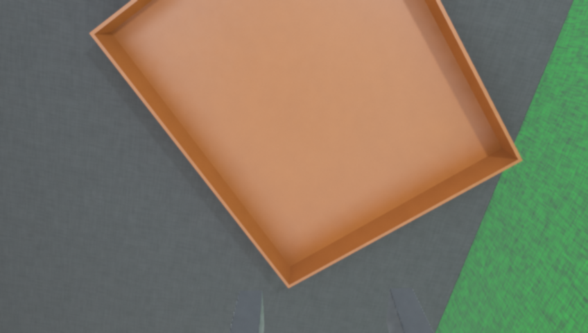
<question>Where along the depth axis is the tray at column 313, row 114, counting from the camera, in m? No need to be exact. Just the number.</question>
<answer>0.40</answer>
<question>Where along the depth axis is the surface at column 485, row 304, counting from the camera, in m? No need to be exact. Just the number.</question>
<answer>0.97</answer>
<question>Where along the depth axis is the surface at column 573, row 64, counting from the camera, in m? No need to be exact. Just the number.</question>
<answer>0.85</answer>
<question>Where along the depth axis is the surface at column 236, row 160, counting from the camera, in m? No need to be exact. Just the number.</question>
<answer>0.41</answer>
<question>Where along the depth axis is the surface at column 494, row 218, counting from the camera, in m? No need to be exact. Just the number.</question>
<answer>1.01</answer>
<question>Where along the depth axis is the surface at column 521, row 223, counting from the camera, in m? No need to be exact. Just the number.</question>
<answer>0.90</answer>
<question>Tell me the distance from the viewpoint to the surface at column 231, row 211. I need it in m. No need to be exact. Just the number.</question>
<answer>0.40</answer>
